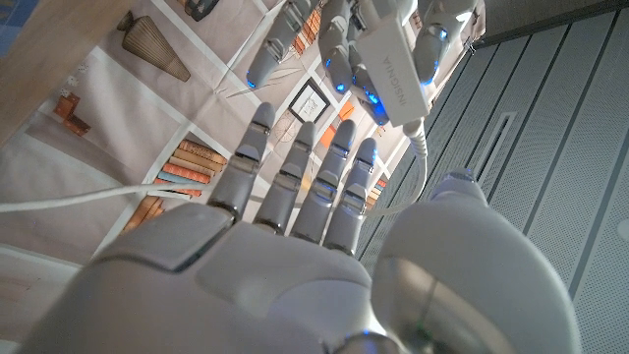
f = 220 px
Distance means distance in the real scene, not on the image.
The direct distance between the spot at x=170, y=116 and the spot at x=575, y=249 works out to 1584 millimetres.
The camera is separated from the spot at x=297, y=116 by 644 millimetres.
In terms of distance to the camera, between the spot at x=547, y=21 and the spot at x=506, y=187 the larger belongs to the spot at x=547, y=21.
